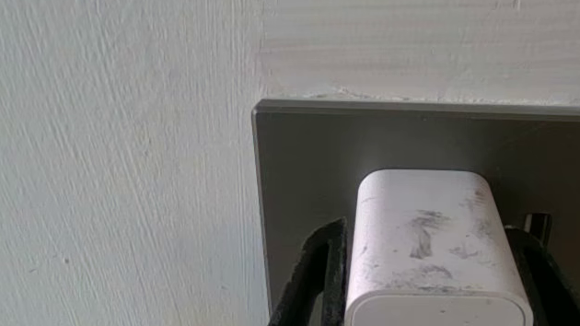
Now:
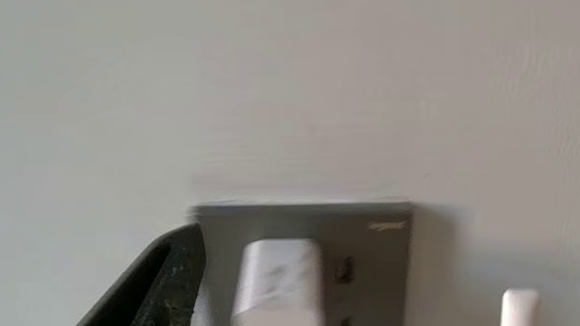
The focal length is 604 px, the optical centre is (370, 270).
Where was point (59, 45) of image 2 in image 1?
out of view
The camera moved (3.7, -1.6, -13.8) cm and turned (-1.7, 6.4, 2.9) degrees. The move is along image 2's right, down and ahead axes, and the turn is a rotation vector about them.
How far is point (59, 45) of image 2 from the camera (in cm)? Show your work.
In image 1: out of view, so can't triangulate
Depth by eye ≈ 24.7 cm
